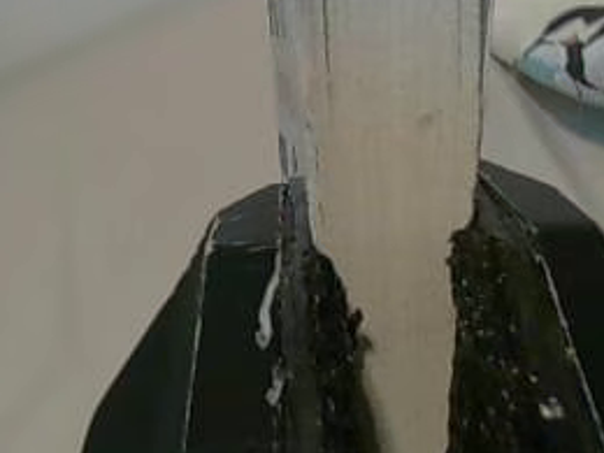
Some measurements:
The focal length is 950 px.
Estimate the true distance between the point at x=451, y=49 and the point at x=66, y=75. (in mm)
791 millimetres
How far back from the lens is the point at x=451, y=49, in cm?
7.7 centimetres
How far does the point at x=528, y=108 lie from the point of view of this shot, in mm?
587 millimetres
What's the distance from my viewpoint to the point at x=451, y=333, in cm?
8.1 centimetres
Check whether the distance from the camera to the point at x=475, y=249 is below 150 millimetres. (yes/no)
yes
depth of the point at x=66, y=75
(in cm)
82.8 centimetres
